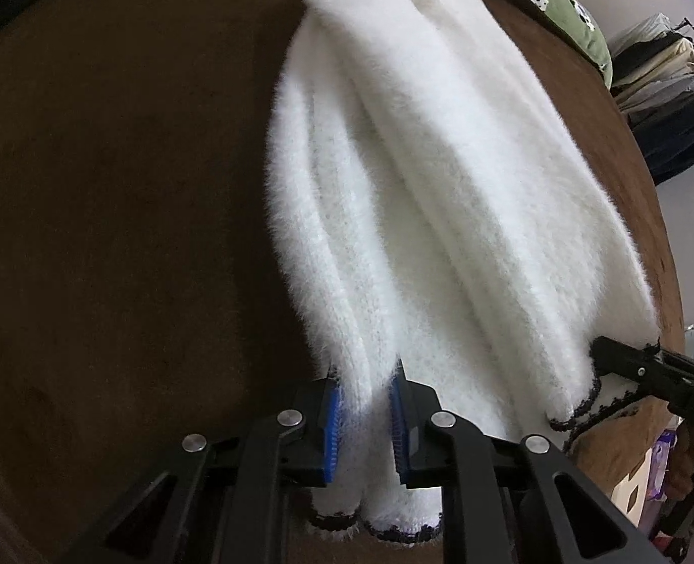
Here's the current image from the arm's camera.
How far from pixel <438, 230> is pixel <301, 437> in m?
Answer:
About 0.09 meters apart.
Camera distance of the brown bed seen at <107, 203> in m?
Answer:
That's 0.11 meters.
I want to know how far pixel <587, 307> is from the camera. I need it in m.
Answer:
0.12 meters.
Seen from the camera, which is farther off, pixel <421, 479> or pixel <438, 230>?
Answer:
Pixel <438, 230>, it's more distant.
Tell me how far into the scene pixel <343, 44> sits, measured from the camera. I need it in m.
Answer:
0.11 meters from the camera.
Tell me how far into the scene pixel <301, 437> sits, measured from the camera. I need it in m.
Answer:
Depth: 0.07 meters.
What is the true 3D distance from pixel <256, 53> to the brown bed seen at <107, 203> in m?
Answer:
Roughly 0.13 meters in a straight line.
